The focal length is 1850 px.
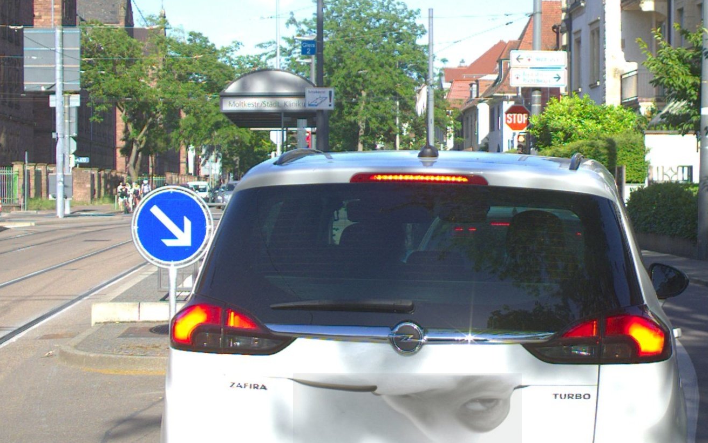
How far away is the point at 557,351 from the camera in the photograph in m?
5.74

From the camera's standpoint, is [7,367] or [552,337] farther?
[7,367]

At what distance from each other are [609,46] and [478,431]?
213 ft

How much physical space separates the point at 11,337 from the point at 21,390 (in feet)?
15.3

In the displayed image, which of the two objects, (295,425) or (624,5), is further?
(624,5)

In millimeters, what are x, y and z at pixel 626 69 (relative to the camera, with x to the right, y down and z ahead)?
(9839, -5452, 66608)

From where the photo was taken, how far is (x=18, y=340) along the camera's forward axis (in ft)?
59.2

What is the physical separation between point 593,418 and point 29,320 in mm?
15114

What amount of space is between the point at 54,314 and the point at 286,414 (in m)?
15.3

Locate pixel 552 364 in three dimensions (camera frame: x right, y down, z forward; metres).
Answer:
(0.63, 0.45, 5.83)

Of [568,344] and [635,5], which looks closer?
[568,344]

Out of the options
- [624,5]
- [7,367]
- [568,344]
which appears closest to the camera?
[568,344]

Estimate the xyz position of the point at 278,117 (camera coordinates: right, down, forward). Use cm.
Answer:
(-145, -199, 3562)

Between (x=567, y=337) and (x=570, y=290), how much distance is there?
0.15m

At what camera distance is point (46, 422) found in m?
11.7

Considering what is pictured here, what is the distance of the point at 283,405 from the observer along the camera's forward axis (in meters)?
5.90

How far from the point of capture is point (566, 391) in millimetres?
5804

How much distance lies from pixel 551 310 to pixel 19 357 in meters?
10.6

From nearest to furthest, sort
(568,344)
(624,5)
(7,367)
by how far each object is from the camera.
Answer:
(568,344), (7,367), (624,5)

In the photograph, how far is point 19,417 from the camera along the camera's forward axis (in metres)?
12.0

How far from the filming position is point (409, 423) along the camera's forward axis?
5907mm

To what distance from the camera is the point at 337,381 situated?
5.81 m

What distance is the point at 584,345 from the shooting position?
5770 mm
